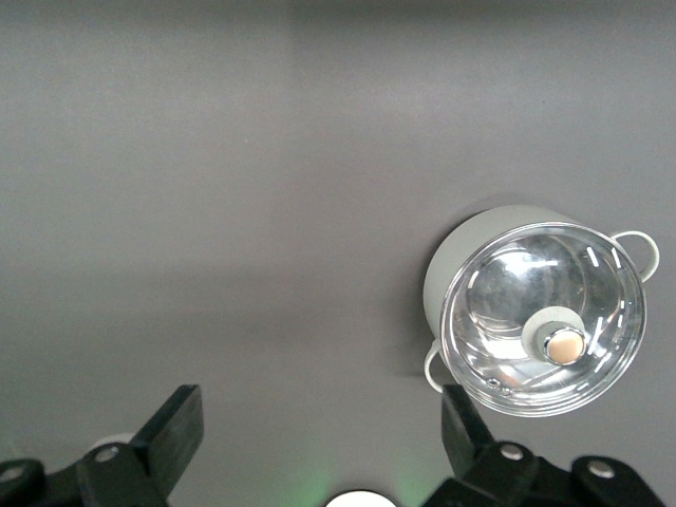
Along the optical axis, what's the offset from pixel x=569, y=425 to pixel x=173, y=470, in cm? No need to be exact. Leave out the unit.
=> -53
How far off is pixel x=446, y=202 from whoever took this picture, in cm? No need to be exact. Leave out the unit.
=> 57
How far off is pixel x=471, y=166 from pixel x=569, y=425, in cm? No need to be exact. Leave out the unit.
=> 45
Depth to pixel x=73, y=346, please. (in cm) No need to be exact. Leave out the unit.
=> 65
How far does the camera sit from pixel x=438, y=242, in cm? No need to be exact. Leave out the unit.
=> 59
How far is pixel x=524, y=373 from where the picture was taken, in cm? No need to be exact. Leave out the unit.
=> 54
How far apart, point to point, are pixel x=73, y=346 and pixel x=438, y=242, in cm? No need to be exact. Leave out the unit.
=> 59
